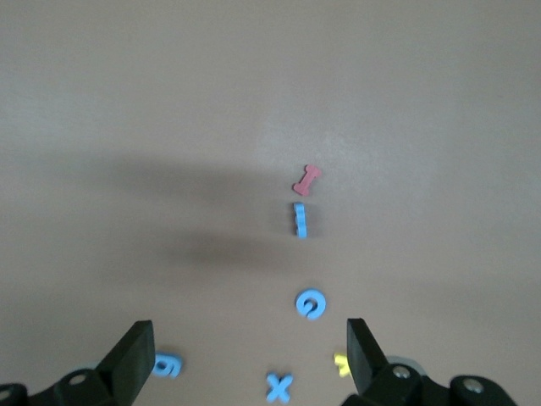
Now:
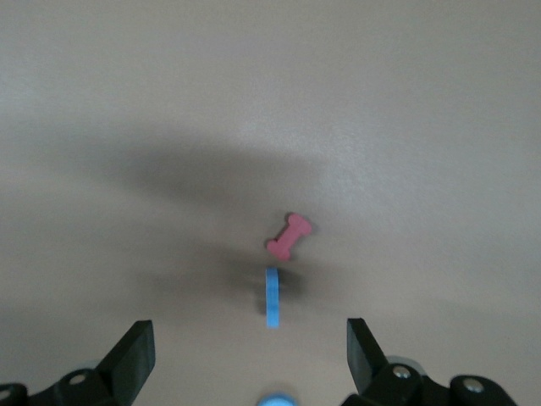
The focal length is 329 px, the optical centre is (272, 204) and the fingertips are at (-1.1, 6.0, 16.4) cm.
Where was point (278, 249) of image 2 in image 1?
[301, 187]
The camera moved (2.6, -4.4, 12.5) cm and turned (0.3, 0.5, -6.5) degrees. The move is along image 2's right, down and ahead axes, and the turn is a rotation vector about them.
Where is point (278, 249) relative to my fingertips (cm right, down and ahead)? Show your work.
Same point in image 1: (301, 187)
Lens distortion: small
Corrected for the turn = (301, 187) rotated by (-0.3, -0.5, 6.5) degrees = (300, 192)
Parallax in y = 192 - 249 = -57 px
Pixels from centre = 192 - 204 = -12 px
Depth = (focal length * move down - pixels from centre * move ahead) / parallax = (329 * (-4.4) - (-12) * 12.5) / (-57) = (-1447.6 - (-150)) / (-57) = -1297.6 / (-57) = 22.8 cm
Right of the camera = (x - centre x) * depth / focal length = (278 - 272) * 22.8 / 329 = 0.4 cm
Down from the camera = (y - centre y) * depth / focal length = (249 - 204) * 22.8 / 329 = 3.1 cm
From the fingertips = (right, down, depth) - fingertips = (0.4, 3.1, 22.8) - (-1.1, 6.0, 16.4) = (1.5, -2.9, 6.4) cm
Between the fingers? no
